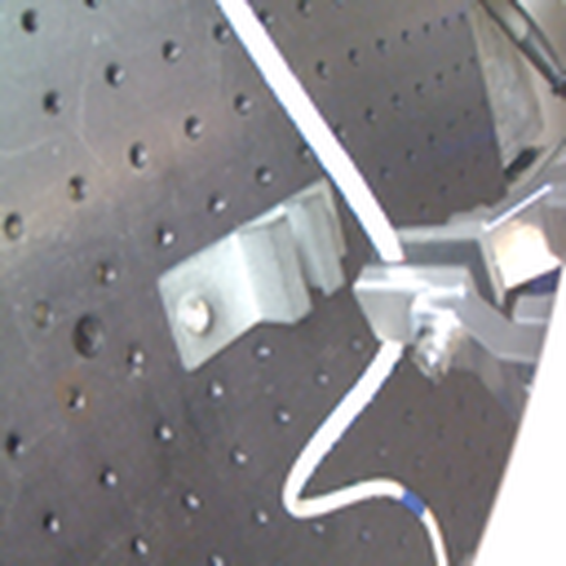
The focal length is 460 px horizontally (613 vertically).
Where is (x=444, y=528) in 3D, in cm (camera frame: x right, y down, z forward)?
(10.7, 12.0, 27.3)

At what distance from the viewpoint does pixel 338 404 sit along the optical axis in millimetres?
219

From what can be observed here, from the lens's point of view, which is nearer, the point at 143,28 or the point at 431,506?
the point at 143,28

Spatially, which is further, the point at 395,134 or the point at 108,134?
the point at 395,134

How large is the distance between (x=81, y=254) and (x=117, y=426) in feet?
0.156

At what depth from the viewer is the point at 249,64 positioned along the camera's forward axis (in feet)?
0.625

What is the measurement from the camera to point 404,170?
24.9cm

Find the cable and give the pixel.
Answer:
(320, 139)

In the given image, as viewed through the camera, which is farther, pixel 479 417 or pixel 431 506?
pixel 479 417

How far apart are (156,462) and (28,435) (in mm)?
48

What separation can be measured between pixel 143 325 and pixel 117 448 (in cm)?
3.5

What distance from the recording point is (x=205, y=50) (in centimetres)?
17.8

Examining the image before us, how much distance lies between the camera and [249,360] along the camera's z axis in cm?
19.0

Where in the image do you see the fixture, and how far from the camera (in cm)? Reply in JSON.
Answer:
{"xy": [249, 285], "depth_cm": 18.6}

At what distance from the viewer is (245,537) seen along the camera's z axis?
18.8 centimetres

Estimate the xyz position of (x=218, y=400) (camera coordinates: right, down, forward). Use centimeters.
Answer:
(-2.4, 3.5, 18.1)

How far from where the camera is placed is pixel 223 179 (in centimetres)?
18.3

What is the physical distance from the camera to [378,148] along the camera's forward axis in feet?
0.775

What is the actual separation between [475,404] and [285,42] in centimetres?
21.5
